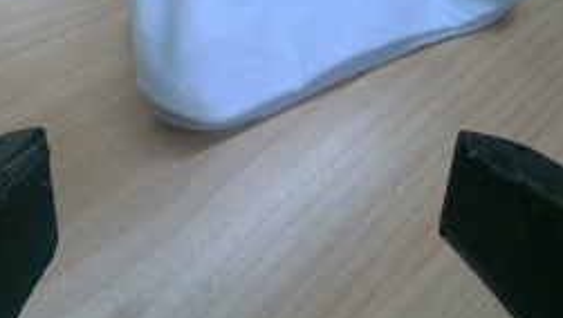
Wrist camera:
- What's the spatial distance between the spot at pixel (272, 27) and the spot at pixel (360, 142), in centimetres? Digits only.
= 5.8
- Which one's nearer, the spot at pixel (14, 180) or the spot at pixel (427, 66)?
= spot at pixel (14, 180)
- From the camera, how far is the spot at pixel (550, 83), in centimetres? Digits only.
= 21.7
- Estimate the distance between the camera and the spot at pixel (360, 142). Answer in centimetres. Digits only.
= 18.6
- Please report the distance between the lens and the spot at pixel (272, 27). Answer in centimetres. Digits only.
= 19.7
- Which is farther away in this picture, the spot at pixel (445, 90) or the spot at pixel (176, 99)?
= spot at pixel (445, 90)
- What distance is there between the spot at pixel (445, 90) and the spot at pixel (550, 83), in centimetres? Digits only.
= 4.7
